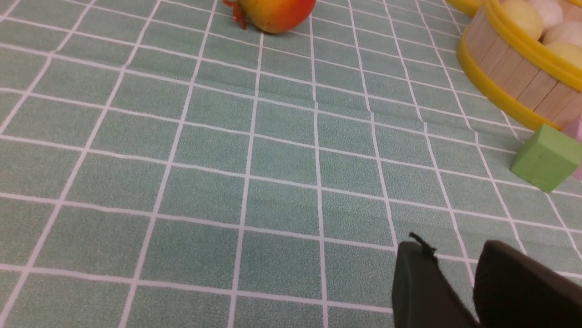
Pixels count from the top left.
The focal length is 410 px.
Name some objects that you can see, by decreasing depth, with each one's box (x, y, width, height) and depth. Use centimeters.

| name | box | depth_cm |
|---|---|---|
| egg | [502, 0, 41, 40] | 42.8 |
| yellow rimmed wooden basket | [457, 0, 125, 131] | 37.1 |
| green block | [511, 125, 71, 68] | 30.9 |

